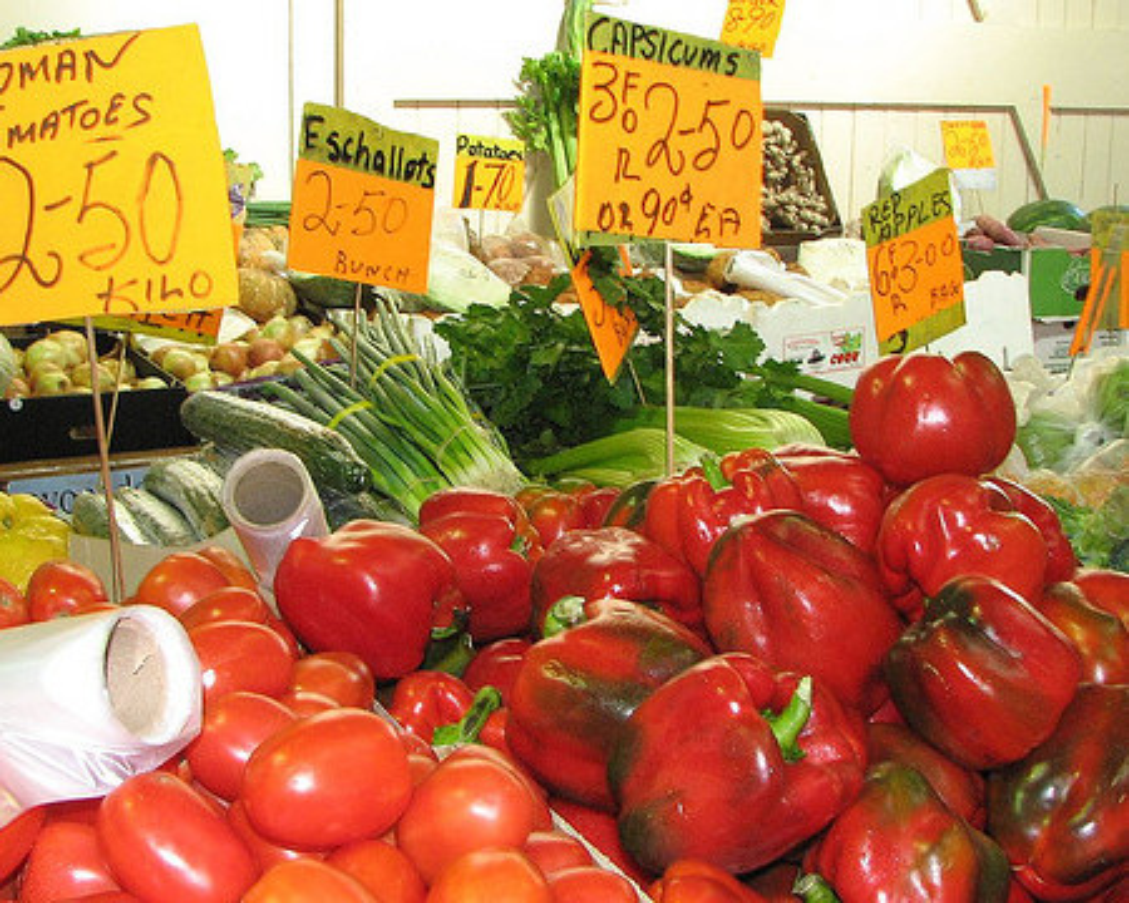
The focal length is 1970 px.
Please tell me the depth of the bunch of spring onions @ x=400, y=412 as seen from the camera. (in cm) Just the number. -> 183
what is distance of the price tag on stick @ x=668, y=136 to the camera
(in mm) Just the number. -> 1431
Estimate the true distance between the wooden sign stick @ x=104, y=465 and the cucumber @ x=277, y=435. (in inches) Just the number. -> 15
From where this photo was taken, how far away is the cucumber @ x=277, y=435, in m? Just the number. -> 1.69
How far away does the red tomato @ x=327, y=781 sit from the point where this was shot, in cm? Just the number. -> 98
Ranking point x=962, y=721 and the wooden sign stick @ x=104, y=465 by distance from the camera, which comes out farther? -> wooden sign stick @ x=104, y=465
